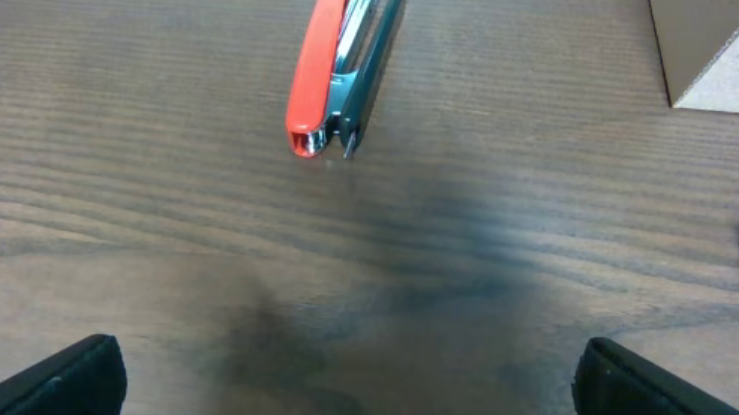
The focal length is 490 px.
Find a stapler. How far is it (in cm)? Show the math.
Position in the image: (333, 86)
Edge pixels: (301, 52), (380, 76)
Size in the image = √((380 − 301)² + (76 − 52)²) = 83 px
Physical size ≈ 3.7 cm
Distance from the camera = focal length × physical size ÷ size in the image = 490 × 3.7 ÷ 83 = 21.8 cm
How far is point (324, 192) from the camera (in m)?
0.20
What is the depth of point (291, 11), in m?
0.25
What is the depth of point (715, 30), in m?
0.18
